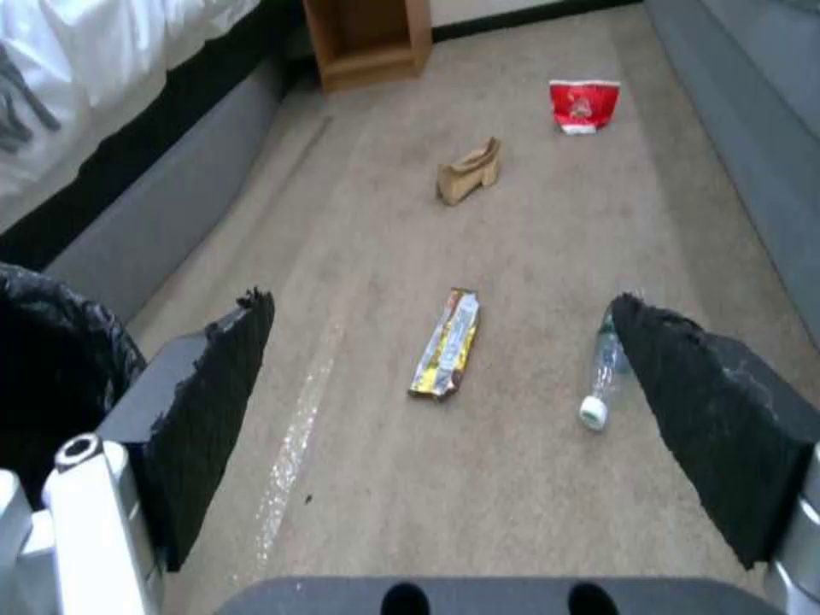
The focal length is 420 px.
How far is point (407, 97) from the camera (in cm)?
145.3
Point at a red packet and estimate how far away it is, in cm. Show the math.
Pixel: (582, 103)
Edge pixels: (553, 107), (614, 107)
Apparent size = 614 - 553 = 61 px
Physical size: about 14.3 cm
Distance from the camera = focal length * physical size / apparent size = 420 * 14.3 / 61 = 98.5 cm
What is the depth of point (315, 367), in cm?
73.4
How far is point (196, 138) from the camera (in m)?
1.092
